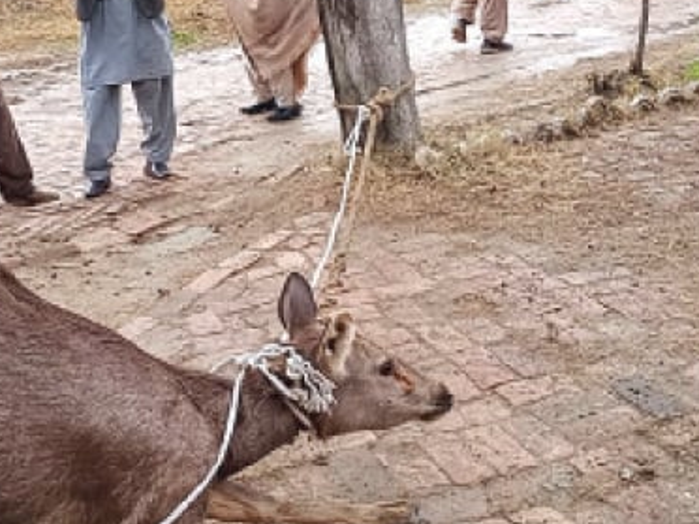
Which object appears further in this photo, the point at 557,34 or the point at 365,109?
the point at 557,34

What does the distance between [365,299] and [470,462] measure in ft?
4.79

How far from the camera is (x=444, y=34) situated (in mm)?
12461

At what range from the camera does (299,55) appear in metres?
9.39

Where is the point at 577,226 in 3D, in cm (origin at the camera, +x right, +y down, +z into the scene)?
(107, -17, 622)

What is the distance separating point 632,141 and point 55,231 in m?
3.28

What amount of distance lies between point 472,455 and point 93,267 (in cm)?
284

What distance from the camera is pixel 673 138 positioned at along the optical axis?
7.41 meters

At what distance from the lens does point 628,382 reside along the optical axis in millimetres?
4642

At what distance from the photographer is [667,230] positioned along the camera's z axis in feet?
19.9

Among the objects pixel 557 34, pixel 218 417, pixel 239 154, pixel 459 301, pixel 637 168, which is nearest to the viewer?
pixel 218 417

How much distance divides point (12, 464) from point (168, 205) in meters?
4.46

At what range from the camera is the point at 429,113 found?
30.1 feet

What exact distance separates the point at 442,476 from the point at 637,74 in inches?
204

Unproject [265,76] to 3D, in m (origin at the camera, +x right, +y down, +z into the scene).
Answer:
(-0.62, -1.37, 9.47)

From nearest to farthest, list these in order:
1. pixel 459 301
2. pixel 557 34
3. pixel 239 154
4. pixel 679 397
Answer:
pixel 679 397, pixel 459 301, pixel 239 154, pixel 557 34

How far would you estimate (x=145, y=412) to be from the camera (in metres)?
3.32

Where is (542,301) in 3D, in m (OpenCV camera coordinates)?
(0.78, 0.16, 5.38)

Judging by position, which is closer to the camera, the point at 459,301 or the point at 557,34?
the point at 459,301

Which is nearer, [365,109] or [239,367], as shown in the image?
[239,367]

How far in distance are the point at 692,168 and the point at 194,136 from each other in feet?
12.4

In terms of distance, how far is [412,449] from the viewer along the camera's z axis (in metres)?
4.35

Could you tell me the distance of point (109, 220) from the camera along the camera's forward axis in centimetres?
723
